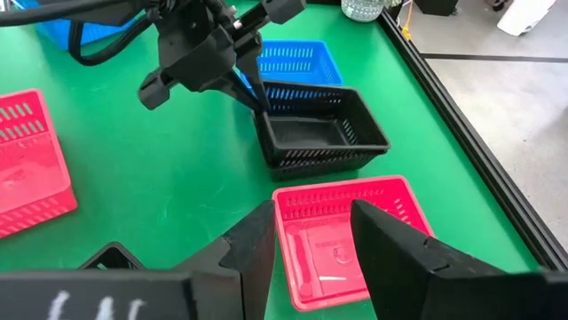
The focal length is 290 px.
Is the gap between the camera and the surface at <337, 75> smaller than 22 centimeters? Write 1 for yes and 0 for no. 0
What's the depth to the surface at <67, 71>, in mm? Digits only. 422
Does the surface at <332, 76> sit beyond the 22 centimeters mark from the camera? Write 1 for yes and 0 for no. 1
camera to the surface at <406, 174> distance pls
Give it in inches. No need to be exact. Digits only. 16
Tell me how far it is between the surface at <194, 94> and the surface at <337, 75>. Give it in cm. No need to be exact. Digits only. 21
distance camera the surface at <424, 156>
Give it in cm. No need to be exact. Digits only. 42
